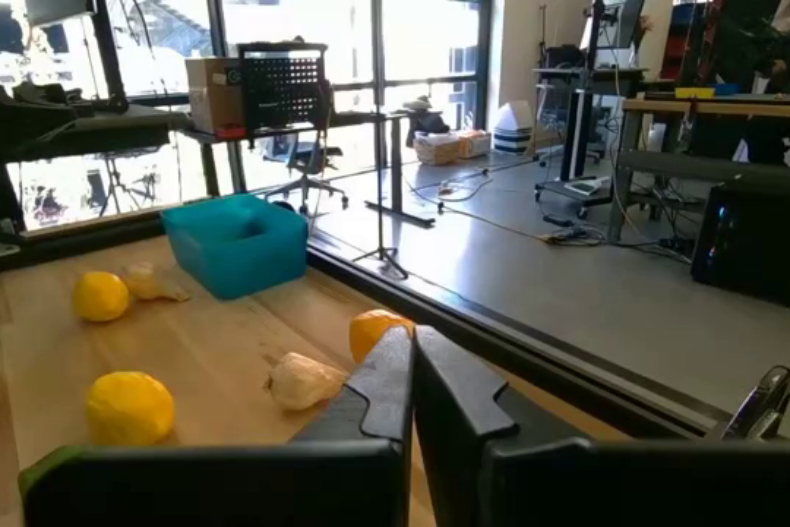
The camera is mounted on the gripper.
Input: Forward gap along the tool axis between gripper tips and the yellow lemon at [128, 404]? (Unit: mm)
Output: 153 millimetres from the fingertips.
Input: Could you tell me the side and height adjustment to line the gripper up with the yellow lemon at [128, 404]? (Unit: mm)
Output: Move the gripper 167 millimetres to the left and 133 millimetres down.
Input: Horizontally speaking, is the blue basket at [228, 268] right of the tool tip? True or false?
Output: false
Input: How far forward must the end effector still travel before its fingertips come level with the blue basket at [228, 268]? (Unit: mm)
Output: Around 361 millimetres to go.
